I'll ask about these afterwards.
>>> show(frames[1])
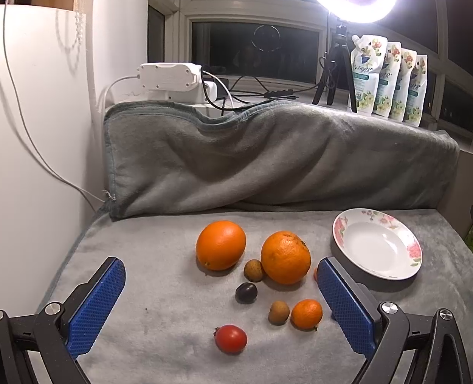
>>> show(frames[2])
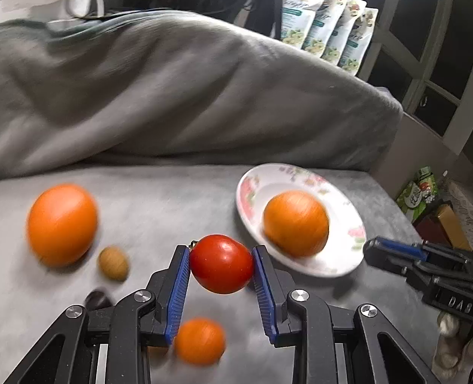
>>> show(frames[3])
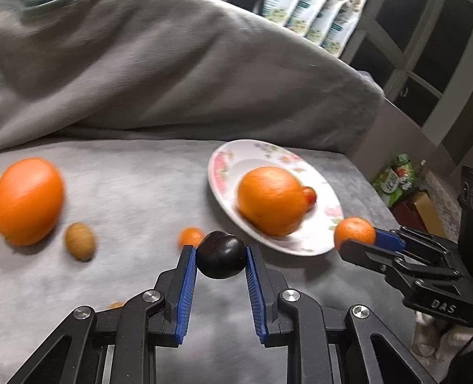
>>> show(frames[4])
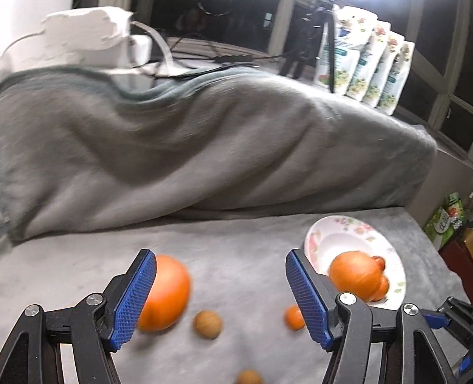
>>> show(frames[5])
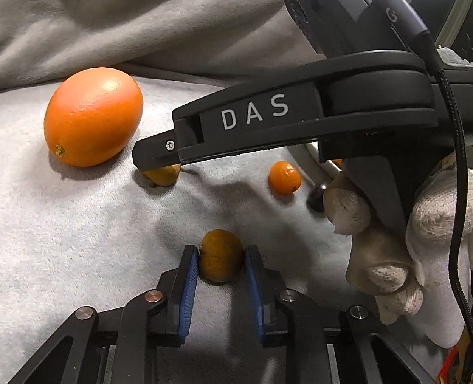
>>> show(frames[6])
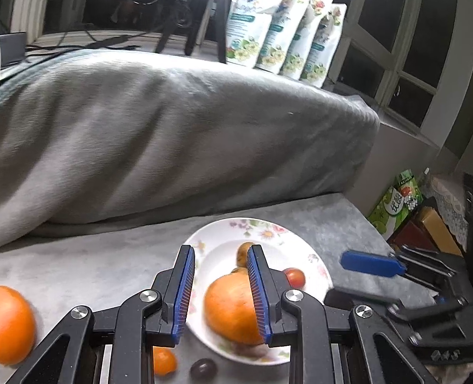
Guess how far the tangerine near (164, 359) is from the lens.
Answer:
roughly 149 mm
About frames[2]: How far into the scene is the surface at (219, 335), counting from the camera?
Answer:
roughly 141 mm
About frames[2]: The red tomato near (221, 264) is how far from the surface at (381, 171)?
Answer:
roughly 637 mm
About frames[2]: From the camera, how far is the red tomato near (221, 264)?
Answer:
roughly 107 mm
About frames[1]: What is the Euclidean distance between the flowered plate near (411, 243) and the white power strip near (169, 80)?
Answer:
roughly 527 mm
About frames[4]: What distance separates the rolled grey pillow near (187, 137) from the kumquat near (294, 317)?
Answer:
roughly 227 mm
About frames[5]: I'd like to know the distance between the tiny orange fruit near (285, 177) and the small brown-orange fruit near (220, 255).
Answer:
roughly 89 mm
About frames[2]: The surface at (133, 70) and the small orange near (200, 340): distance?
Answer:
roughly 269 mm
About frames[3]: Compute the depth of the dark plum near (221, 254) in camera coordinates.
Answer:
roughly 111 mm
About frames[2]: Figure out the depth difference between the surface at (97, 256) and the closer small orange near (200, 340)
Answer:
roughly 47 mm
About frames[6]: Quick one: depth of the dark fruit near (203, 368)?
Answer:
roughly 152 mm
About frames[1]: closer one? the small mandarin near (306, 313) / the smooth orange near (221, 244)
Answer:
the small mandarin
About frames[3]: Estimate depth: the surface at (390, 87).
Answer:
roughly 1534 mm
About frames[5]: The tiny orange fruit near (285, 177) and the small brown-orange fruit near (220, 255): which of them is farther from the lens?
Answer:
the tiny orange fruit
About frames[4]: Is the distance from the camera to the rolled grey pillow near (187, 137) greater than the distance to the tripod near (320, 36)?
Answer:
no
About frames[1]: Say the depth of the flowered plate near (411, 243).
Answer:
roughly 327 mm
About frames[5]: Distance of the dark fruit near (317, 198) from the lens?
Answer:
roughly 182 mm
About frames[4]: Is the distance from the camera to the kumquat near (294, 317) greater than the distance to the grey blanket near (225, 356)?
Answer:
yes
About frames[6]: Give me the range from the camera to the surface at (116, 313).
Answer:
roughly 69 mm
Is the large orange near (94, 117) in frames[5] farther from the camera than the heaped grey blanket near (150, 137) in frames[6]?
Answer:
no
